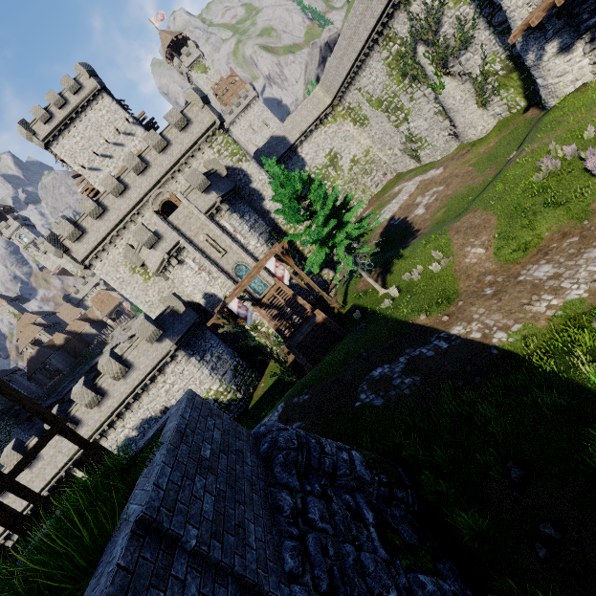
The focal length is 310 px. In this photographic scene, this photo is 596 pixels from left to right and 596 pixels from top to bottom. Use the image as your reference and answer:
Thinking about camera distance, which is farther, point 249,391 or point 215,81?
point 215,81

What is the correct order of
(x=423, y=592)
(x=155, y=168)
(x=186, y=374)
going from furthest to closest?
(x=155, y=168) → (x=186, y=374) → (x=423, y=592)

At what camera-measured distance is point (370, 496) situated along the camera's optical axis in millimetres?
7152

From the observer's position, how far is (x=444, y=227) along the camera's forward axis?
786 inches

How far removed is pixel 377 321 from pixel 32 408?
1559cm

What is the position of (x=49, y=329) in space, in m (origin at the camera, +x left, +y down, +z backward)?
(54.26, 6.88, -66.74)

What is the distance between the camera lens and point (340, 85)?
37.0 metres

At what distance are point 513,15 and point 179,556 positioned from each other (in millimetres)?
28018

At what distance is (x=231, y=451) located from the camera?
5.73m

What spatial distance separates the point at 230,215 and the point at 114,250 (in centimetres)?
1253

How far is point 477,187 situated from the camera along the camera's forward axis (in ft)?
73.6

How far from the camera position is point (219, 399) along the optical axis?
88.8ft

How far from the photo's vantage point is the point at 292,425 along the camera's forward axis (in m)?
12.9

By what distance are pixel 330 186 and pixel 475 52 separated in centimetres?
2116

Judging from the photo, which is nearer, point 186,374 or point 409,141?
point 186,374

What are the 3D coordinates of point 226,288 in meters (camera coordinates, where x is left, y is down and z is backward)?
(7.05, -0.95, -30.10)

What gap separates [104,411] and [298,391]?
1923 centimetres

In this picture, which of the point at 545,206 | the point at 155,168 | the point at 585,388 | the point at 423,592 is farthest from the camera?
the point at 155,168

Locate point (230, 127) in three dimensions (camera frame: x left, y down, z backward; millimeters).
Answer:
(15923, -39992, -71912)

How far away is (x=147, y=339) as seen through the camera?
24387mm

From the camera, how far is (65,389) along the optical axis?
53896mm

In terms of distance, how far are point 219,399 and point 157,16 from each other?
297ft

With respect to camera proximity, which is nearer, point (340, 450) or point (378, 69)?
point (340, 450)
